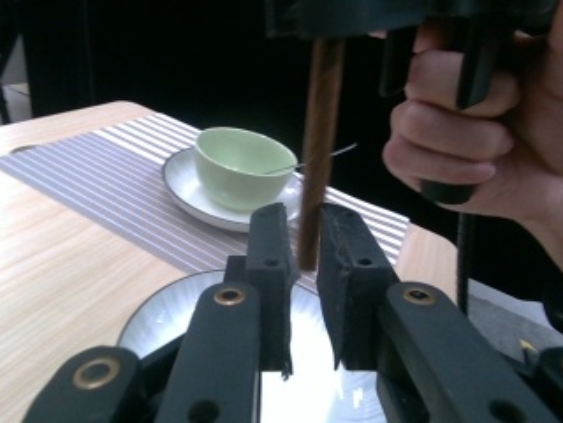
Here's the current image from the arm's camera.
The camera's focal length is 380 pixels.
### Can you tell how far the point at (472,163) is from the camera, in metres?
0.165 metres

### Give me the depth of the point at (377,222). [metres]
0.541 metres

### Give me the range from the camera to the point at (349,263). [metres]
0.080 metres

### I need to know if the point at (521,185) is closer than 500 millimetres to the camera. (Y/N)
Y

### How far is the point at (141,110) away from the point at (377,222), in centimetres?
43.6 centimetres

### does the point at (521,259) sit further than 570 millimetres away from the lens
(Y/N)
Y

